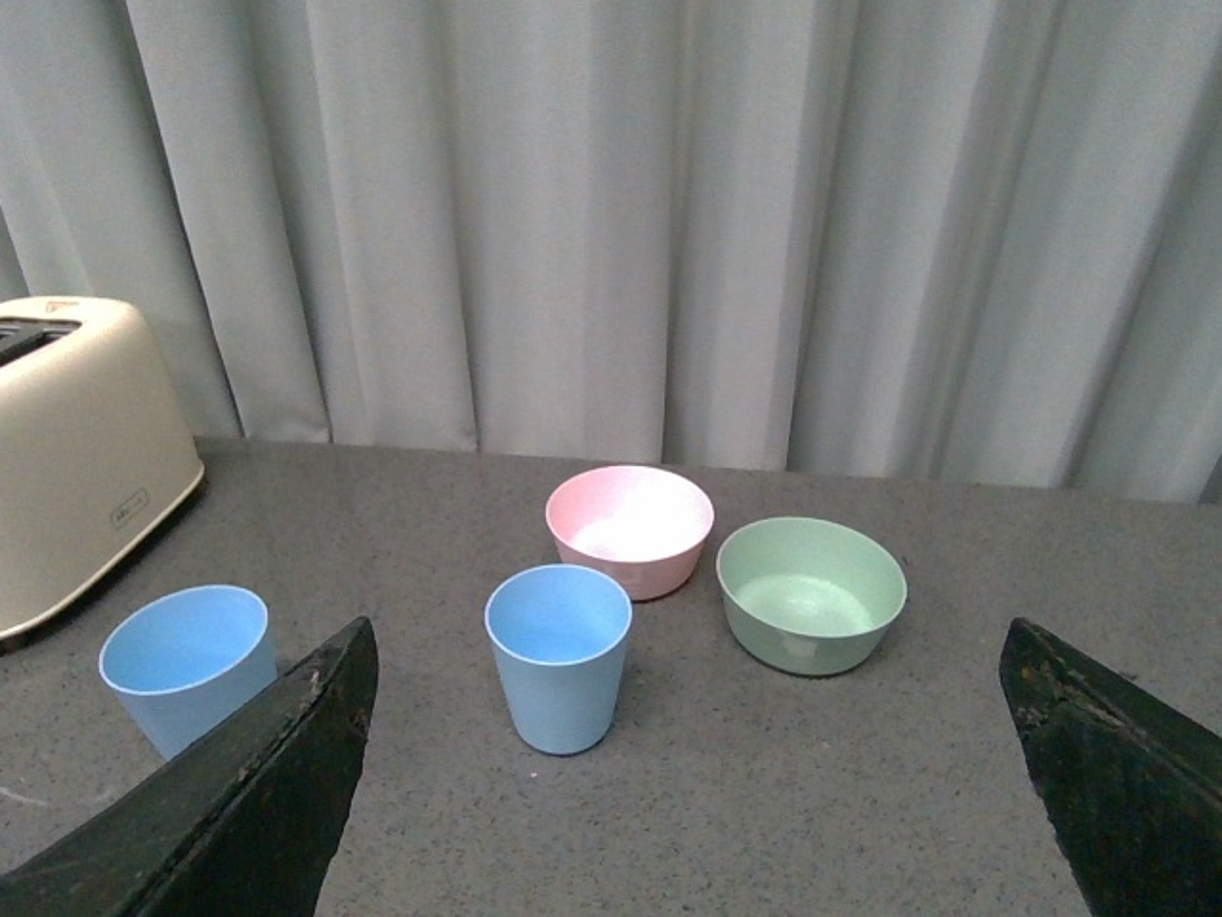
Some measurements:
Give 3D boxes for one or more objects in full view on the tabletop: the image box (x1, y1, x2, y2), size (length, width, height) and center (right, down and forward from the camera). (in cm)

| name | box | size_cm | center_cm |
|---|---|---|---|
| blue cup | [485, 564, 632, 755] | [7.6, 7.4, 8.2] | [-2.6, 11.6, 41.9] |

